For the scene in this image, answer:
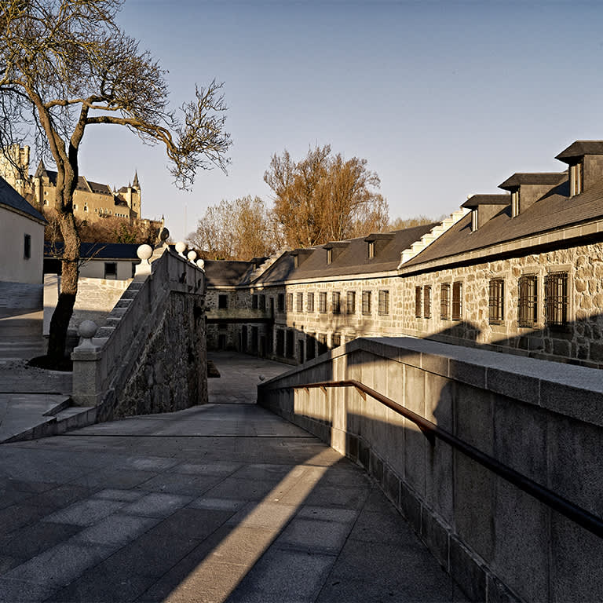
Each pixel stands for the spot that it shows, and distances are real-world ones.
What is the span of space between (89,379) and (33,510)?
4.72m

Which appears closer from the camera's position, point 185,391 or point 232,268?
point 185,391

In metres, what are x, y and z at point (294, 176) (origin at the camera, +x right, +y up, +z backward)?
(-0.68, 11.48, -44.69)

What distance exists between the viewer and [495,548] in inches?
94.9

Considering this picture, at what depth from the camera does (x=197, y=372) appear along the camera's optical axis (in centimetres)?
1938

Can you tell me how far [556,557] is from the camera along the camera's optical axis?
1.99m

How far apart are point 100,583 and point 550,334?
12.5 m

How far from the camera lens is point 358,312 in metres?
29.7

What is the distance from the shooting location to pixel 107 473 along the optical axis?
4.65 metres

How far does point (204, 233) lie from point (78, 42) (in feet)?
164

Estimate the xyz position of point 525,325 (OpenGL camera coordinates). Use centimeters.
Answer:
(640, -68, -1391)

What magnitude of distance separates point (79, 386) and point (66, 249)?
535 centimetres

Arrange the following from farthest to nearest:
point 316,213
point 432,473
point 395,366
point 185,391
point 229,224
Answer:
point 229,224 → point 316,213 → point 185,391 → point 395,366 → point 432,473

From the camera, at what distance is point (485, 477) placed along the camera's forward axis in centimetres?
255

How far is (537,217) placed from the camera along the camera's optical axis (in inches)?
563

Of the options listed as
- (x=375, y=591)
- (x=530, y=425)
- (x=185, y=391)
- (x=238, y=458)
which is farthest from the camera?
(x=185, y=391)

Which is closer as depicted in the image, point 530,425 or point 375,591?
point 530,425

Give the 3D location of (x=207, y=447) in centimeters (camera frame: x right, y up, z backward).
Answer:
(-119, -186, -620)

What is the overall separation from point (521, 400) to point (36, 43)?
1283 centimetres

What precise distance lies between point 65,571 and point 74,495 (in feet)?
4.26

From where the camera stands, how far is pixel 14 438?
19.9 ft

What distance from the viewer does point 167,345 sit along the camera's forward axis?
43.6 feet

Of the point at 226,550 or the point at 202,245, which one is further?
the point at 202,245
